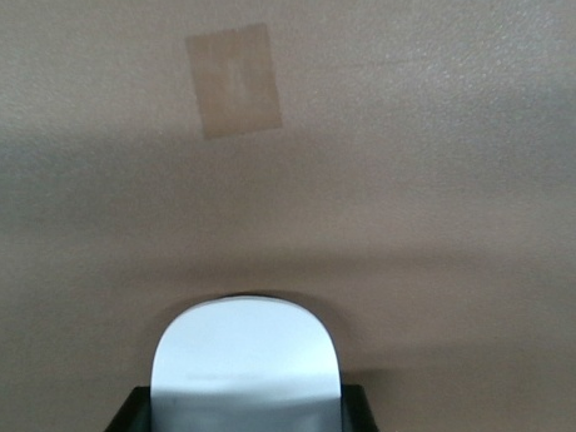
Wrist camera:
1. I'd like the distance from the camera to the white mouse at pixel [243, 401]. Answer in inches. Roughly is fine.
The depth is 6 inches.
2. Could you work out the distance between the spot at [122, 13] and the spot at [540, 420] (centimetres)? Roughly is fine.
They're about 19 centimetres apart.
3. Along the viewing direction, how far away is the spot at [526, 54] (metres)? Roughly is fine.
0.14 metres, roughly.
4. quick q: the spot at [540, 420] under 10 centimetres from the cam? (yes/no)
No
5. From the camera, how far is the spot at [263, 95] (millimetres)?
Around 144 millimetres.
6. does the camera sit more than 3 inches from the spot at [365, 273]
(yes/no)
Yes
